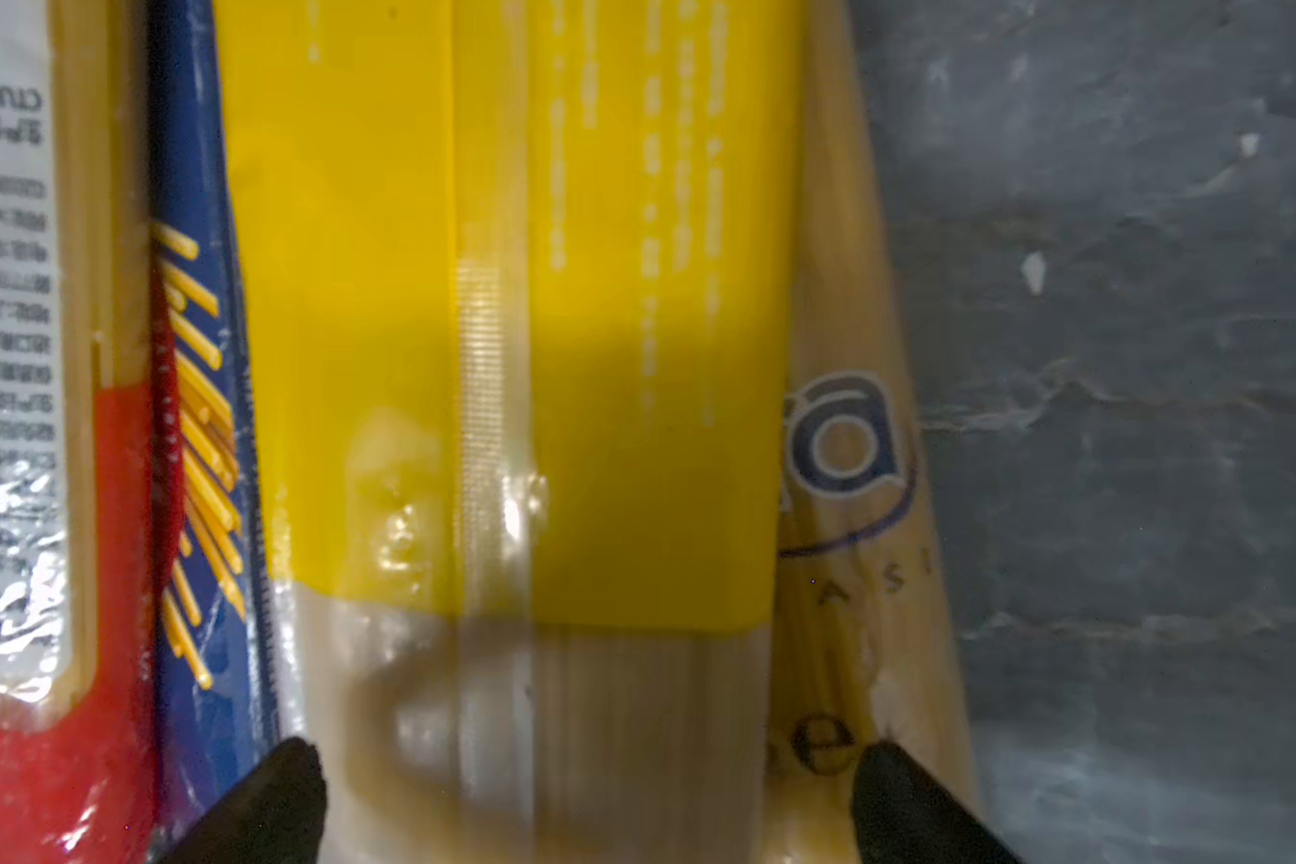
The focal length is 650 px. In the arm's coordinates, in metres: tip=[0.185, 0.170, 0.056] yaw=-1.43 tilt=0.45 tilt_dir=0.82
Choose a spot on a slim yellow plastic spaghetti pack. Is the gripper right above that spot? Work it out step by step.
Slim yellow plastic spaghetti pack: pixel (512, 3)
Going straight down, the gripper lands at: (585, 769)
Gap right in the image: about -0.007 m
Gap up in the image: about 0.096 m
Image right, in the arm's axes = (cos(yaw), sin(yaw)) = (cos(-1.43), sin(-1.43)) = (0.140, -0.990)
Image up, in the arm's axes = (-sin(yaw), cos(yaw)) = (0.990, 0.140)
Move = gap right * image right + gap up * image up = -0.007 * (0.140, -0.990) + 0.096 * (0.990, 0.140) = (0.094, 0.020) m
Goal = tip + move = (0.185, 0.170) + (0.094, 0.020) = (0.279, 0.190) m
Distance to move = sqrt(0.094^2 + 0.020^2) = 0.096 m
Lined up (within 0.02 m)? 0.096 >= 0.02, so no
